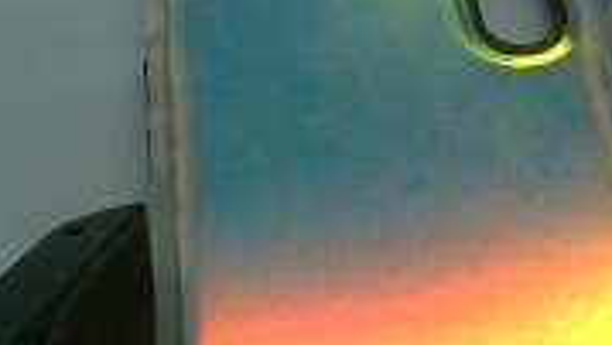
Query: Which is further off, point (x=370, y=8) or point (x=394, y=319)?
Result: point (x=370, y=8)
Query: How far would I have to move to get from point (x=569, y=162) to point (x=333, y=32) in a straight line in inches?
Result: 1.5 inches
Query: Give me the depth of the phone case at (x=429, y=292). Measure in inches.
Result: 3.3 inches
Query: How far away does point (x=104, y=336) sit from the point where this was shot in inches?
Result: 3.0 inches
